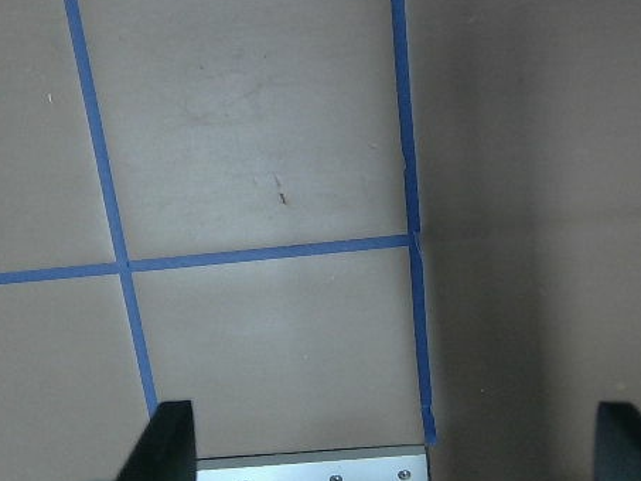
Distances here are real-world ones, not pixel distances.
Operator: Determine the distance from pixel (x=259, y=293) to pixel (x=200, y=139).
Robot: Straight line: 14.0 centimetres.
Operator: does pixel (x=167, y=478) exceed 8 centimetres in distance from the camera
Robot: yes
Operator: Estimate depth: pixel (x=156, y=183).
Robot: About 53.4 centimetres from the camera.
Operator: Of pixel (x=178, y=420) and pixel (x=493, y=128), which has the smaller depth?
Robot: Pixel (x=178, y=420) is closer.
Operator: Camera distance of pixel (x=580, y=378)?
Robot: About 57.1 centimetres.
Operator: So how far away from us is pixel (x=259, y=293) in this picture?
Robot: The camera is 56.1 centimetres from pixel (x=259, y=293).
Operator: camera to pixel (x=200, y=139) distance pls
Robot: Pixel (x=200, y=139) sits about 52.1 centimetres away.
